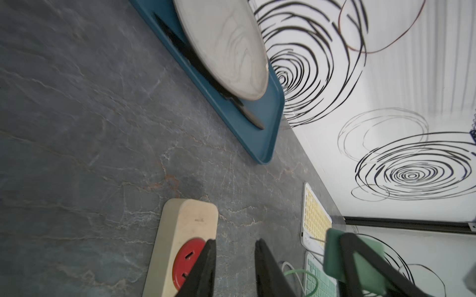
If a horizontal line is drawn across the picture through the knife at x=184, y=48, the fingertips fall below it.
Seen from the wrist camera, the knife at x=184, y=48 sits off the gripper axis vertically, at 100 mm up.
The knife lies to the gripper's left.
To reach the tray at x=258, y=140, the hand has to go right.
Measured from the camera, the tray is 300 mm away.
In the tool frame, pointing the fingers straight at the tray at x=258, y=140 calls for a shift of 40 mm right and 33 mm down.
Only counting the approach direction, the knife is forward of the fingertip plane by 165 mm.
